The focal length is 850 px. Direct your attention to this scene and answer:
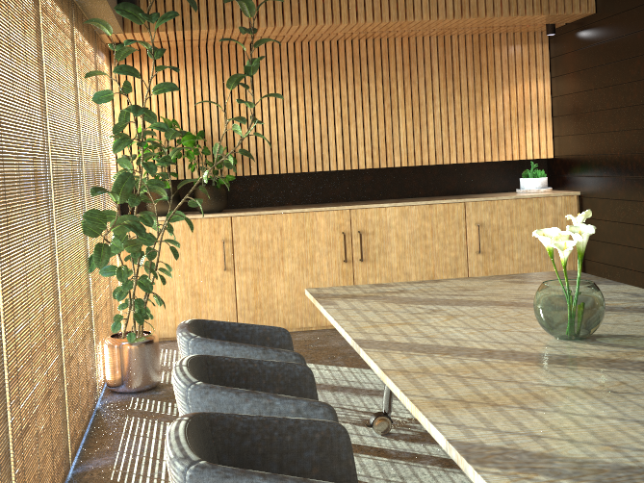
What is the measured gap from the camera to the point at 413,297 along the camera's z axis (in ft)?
16.5

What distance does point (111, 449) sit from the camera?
541 cm

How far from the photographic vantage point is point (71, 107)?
229 inches

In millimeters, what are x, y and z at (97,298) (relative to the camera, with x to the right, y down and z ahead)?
(-1791, 458, 6751)

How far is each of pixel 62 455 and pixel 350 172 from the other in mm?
5597

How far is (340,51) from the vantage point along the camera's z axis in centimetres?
933

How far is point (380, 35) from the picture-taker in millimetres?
9097

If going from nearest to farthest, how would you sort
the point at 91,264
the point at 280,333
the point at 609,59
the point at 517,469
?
the point at 517,469, the point at 280,333, the point at 91,264, the point at 609,59

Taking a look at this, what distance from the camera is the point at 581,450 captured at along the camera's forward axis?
7.86ft

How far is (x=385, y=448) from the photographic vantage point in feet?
17.2

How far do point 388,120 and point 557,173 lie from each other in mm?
2005

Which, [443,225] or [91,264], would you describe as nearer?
[91,264]

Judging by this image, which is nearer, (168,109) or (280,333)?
(280,333)

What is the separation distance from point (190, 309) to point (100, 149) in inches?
79.6

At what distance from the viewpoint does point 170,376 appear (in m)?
7.23

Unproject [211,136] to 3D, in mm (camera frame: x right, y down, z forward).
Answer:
(-1231, -1172, 9394)

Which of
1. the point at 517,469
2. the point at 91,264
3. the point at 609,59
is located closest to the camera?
the point at 517,469

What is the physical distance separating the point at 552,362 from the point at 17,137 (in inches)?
101

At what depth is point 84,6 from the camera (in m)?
6.49

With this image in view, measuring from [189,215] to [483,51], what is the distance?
3.77m

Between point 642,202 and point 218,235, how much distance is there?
406 cm

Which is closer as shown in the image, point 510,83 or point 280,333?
point 280,333

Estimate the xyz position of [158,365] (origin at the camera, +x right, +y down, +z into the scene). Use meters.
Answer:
(-1.32, 0.99, 6.85)
